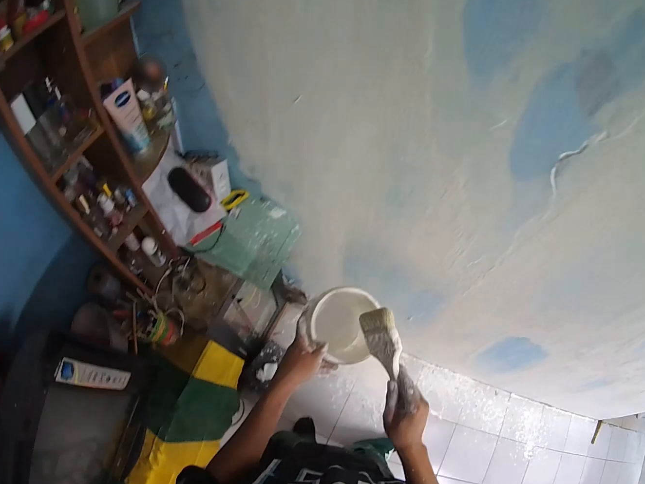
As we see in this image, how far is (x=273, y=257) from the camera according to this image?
79.8 centimetres

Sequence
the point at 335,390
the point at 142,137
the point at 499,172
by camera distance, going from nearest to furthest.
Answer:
the point at 499,172, the point at 142,137, the point at 335,390

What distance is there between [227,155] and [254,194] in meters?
0.141

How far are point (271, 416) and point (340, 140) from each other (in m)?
0.501

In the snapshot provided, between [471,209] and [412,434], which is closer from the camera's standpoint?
[412,434]

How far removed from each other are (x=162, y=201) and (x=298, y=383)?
24.90 inches

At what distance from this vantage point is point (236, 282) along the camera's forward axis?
74.6 cm

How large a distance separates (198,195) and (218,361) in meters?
0.467

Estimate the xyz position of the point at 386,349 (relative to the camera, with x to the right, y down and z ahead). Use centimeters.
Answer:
(9.4, 15.8, 41.8)

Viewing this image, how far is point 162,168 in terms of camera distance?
0.764 metres

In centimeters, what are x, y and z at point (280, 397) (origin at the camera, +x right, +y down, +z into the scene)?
(-6.7, 22.8, 40.2)

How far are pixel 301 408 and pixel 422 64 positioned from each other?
4.430ft

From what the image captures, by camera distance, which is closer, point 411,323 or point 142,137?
point 142,137

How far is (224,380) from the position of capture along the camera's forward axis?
33.67 inches

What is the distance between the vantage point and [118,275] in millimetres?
721

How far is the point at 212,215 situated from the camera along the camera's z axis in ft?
2.618

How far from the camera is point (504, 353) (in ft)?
3.181

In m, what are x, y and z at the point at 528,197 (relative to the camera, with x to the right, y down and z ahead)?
(0.372, -0.091, 0.450)

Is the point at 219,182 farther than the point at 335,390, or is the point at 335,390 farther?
the point at 335,390

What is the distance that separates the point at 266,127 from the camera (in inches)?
24.42

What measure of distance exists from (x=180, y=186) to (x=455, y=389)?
1497mm

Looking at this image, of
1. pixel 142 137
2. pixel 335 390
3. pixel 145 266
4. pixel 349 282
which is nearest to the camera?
pixel 142 137

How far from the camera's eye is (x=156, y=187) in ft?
2.473
